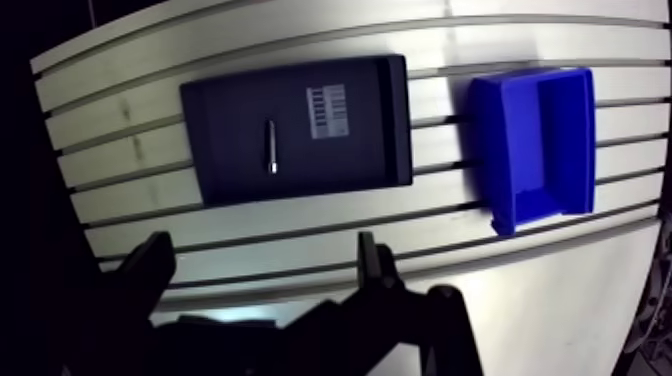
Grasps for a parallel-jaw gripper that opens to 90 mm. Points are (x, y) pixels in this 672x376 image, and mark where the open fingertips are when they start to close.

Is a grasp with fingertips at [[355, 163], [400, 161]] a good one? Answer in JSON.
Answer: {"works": false, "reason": "finger_hits_object"}

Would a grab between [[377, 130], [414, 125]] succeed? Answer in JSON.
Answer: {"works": true}

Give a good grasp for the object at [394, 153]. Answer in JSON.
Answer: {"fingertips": [[373, 121], [418, 120]]}

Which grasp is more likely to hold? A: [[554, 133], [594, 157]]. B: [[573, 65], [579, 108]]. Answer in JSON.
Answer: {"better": "A", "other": "too_narrow"}

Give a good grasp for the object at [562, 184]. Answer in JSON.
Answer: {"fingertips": [[477, 150], [515, 143]]}

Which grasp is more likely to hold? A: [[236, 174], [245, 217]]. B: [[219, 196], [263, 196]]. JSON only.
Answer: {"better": "A", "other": "too_narrow"}

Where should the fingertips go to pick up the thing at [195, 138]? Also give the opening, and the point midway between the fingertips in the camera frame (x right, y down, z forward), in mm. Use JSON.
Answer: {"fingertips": [[181, 147], [227, 164]], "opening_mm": 52, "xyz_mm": [-129, -43, 371]}

